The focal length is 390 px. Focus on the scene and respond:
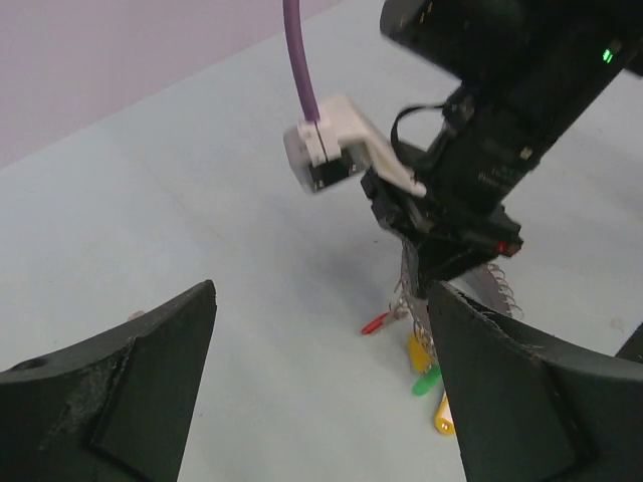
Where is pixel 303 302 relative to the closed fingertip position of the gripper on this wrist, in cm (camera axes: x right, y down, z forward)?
(-2.1, 4.5, 27.0)

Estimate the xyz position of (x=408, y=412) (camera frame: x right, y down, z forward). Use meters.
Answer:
(0.076, 0.153, 0.355)

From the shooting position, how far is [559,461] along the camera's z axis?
0.070 meters

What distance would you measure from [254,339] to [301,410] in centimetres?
8.5

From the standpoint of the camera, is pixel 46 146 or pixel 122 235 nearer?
pixel 122 235

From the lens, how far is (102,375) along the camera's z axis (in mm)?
75

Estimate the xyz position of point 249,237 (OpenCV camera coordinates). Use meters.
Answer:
(-0.090, -0.008, 0.470)

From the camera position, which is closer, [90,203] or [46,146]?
[90,203]

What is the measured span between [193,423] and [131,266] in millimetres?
200

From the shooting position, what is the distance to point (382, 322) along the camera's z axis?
1.311 feet

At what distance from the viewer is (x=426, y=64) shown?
2.100 feet

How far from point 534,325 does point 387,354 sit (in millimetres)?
153

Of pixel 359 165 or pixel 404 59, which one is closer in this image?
pixel 359 165

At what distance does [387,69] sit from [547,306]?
44.0 centimetres

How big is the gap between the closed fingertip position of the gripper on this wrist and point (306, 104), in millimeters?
107

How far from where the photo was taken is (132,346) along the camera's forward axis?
0.283ft

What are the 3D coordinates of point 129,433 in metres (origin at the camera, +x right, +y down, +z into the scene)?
(-0.042, 0.041, 0.084)

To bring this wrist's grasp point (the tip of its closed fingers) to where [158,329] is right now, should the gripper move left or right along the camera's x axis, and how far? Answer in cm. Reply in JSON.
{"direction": "left", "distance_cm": 4.0}

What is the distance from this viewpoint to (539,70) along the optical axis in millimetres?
189

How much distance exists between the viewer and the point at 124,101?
0.610m

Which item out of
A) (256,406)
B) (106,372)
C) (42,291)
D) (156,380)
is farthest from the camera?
(42,291)

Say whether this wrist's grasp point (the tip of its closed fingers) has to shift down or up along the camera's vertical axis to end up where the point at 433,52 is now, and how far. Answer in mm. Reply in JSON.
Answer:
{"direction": "up", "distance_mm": 107}

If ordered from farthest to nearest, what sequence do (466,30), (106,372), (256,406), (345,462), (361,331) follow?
(361,331)
(256,406)
(345,462)
(466,30)
(106,372)

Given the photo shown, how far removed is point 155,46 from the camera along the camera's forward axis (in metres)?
0.588

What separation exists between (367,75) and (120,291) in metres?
0.482

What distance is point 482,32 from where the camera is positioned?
175mm

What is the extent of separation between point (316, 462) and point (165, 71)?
600mm
